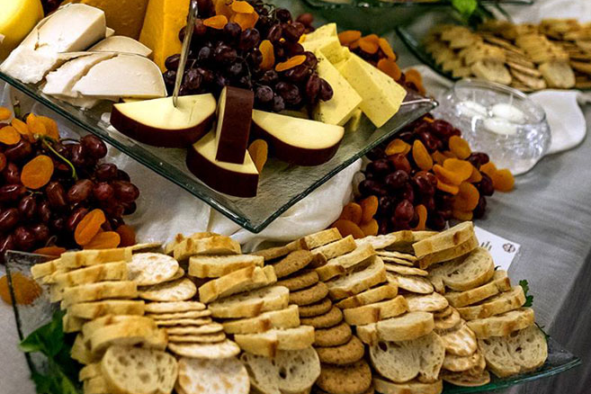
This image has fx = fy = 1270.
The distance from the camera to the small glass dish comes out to 136.2 cm.
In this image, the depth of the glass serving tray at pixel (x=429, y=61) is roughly 149.5 cm.
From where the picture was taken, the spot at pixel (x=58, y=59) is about 111.8 cm away.
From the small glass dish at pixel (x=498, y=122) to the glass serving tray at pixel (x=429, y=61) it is 16.2 cm.
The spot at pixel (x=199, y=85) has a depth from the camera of 108.5 cm.
